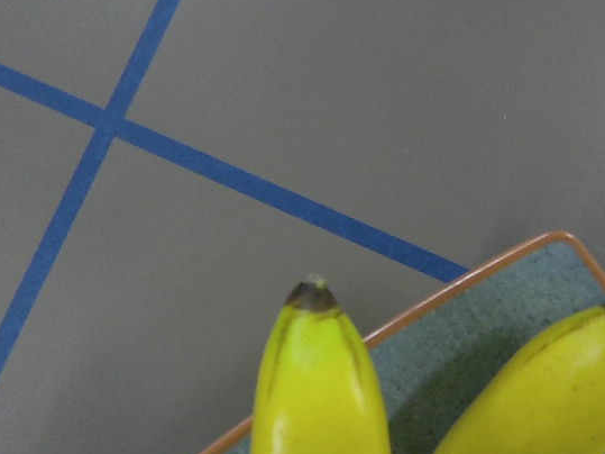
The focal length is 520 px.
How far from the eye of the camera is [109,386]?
237 millimetres

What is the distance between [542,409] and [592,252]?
10.4cm

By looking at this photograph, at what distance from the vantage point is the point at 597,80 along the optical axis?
24.7cm

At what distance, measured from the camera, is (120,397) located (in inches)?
9.29

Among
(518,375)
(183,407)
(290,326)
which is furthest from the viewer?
(183,407)

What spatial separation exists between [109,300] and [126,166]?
0.064 metres

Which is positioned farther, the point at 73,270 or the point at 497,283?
the point at 73,270

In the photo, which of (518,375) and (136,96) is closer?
(518,375)

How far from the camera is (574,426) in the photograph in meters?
0.163

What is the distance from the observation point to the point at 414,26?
251mm

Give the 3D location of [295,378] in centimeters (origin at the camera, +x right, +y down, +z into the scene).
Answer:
(-0.2, 3.7, 12.5)

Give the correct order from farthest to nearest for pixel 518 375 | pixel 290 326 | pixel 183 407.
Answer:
1. pixel 183 407
2. pixel 518 375
3. pixel 290 326

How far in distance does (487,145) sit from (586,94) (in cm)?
5.1

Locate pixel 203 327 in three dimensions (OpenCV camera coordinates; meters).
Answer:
(-0.046, 0.046, 0.238)

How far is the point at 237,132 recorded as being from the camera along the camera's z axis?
0.247 meters

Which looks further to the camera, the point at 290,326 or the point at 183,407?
the point at 183,407

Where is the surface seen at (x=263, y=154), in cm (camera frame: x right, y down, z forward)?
(-1.9, -3.4, 24.6)

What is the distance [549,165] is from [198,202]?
16.3 centimetres

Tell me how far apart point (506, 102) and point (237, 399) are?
18.5 centimetres

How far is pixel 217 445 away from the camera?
0.173m

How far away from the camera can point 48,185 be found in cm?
24.6

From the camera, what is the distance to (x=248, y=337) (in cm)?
23.8

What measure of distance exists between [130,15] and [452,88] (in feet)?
0.522
